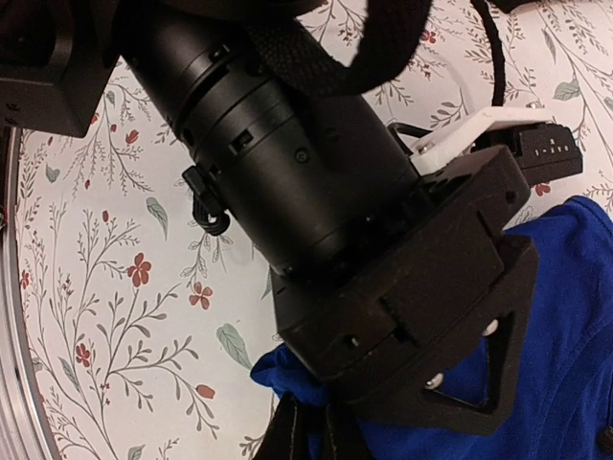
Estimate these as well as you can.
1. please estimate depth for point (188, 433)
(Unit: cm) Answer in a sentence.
The depth of point (188, 433) is 15.4 centimetres.
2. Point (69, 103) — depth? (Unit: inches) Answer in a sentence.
Looking through the camera, point (69, 103) is about 2.9 inches away.
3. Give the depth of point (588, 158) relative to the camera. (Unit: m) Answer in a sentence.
In camera coordinates, point (588, 158) has a depth of 0.160 metres.
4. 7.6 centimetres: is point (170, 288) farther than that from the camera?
Yep
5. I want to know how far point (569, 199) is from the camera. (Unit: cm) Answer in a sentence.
From the viewpoint of this photo, point (569, 199) is 14.8 centimetres away.
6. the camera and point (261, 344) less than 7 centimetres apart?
Nope
